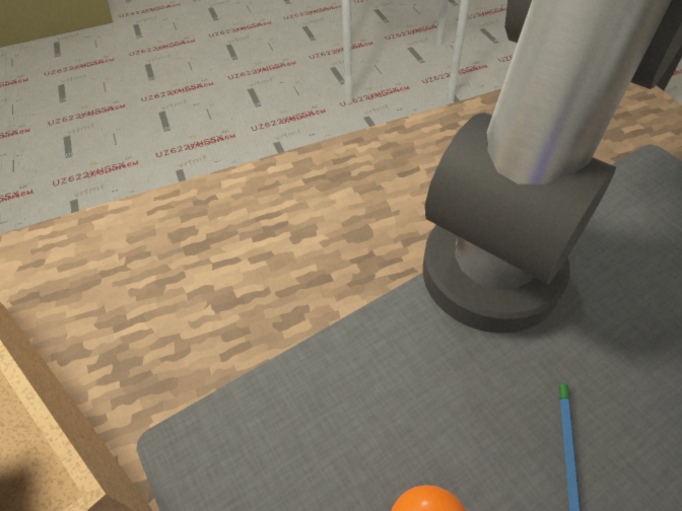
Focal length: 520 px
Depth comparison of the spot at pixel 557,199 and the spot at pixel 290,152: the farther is the spot at pixel 290,152.
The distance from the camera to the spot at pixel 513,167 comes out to 393 millimetres.
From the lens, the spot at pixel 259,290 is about 542 millimetres away.
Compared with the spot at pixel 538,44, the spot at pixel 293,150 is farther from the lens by 326 millimetres.
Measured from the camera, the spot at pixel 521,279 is 478 millimetres away.
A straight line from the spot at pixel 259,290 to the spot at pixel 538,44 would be 343 millimetres long.
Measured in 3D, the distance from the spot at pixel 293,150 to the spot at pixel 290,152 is 5 millimetres.
